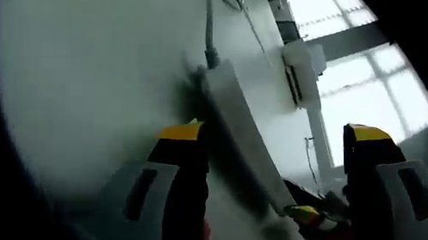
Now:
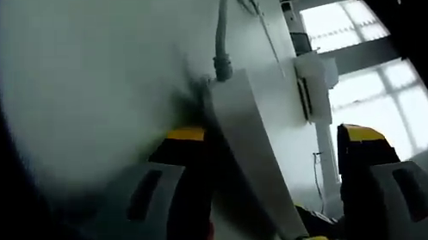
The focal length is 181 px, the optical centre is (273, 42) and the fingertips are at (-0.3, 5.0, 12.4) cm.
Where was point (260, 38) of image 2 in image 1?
[245, 30]
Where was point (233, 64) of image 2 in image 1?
[220, 56]
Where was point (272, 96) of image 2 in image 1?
[259, 85]
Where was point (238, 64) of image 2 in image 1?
[224, 55]
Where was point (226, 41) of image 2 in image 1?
[214, 36]
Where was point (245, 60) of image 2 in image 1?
[230, 51]
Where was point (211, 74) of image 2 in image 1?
[204, 64]
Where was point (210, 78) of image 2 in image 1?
[203, 67]
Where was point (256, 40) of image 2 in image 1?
[241, 33]
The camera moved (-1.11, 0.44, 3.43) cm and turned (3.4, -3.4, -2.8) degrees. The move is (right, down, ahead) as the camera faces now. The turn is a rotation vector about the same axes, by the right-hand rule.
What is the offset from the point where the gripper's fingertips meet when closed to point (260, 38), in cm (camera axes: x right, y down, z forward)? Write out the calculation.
Match in image 1: (245, 30)
Lens distortion: small
Without the rotation = (245, 30) rotated by (-3.4, 3.4, 2.8) degrees = (256, 40)
Shift in x = 256 - 260 = -4 px, too small to triangulate
Depth by eye ≈ 36.1 cm
Right of the camera = (x - centre x) × depth / focal length = (260 - 273) × 36.1 / 181 = -2.6 cm
Down from the camera = (y - centre y) × depth / focal length = (38 - 42) × 36.1 / 181 = -0.8 cm
From the fingertips = (right, down, depth) - fingertips = (-2.6, -0.8, 36.1) - (-0.3, 5.0, 12.4) = (-2.3, -5.8, 23.7) cm
Between the fingers? no
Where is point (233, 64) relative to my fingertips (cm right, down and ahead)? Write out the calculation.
Match in image 1: (220, 56)
Lens distortion: small
Without the rotation = (220, 56) rotated by (-3.4, 3.4, 2.8) degrees = (230, 64)
Shift in x = 230 - 233 = -3 px, too small to triangulate
Depth by eye ≈ 19.9 cm
Right of the camera = (x - centre x) × depth / focal length = (233 - 273) × 19.9 / 181 = -4.4 cm
Down from the camera = (y - centre y) × depth / focal length = (64 - 42) × 19.9 / 181 = 2.4 cm
From the fingertips = (right, down, depth) - fingertips = (-4.4, 2.4, 19.9) - (-0.3, 5.0, 12.4) = (-4.1, -2.6, 7.5) cm
Between the fingers? no
